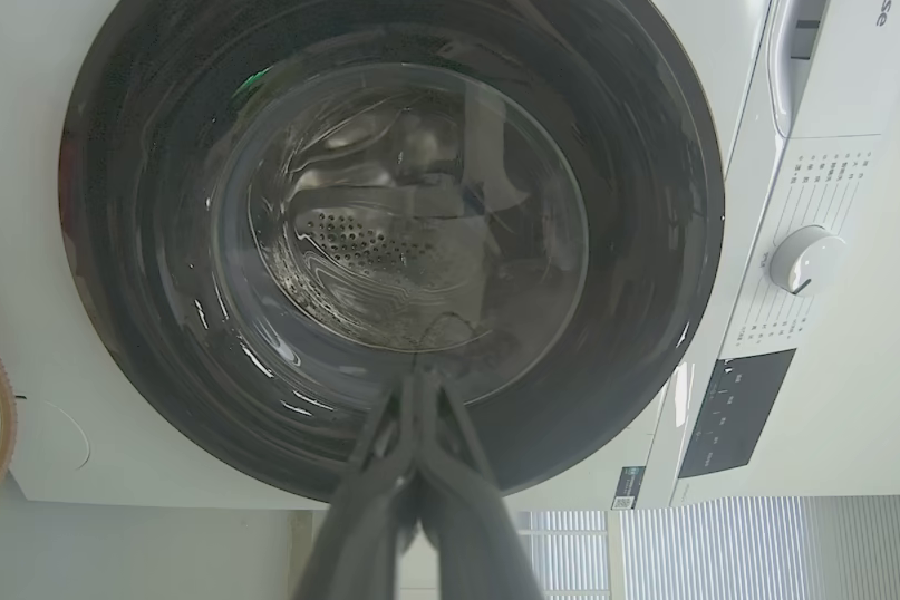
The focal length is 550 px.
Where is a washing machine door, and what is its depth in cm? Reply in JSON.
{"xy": [155, 329], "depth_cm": 45.4}
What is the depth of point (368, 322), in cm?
53.4
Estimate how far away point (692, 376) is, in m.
0.517
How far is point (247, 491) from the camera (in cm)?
61.3
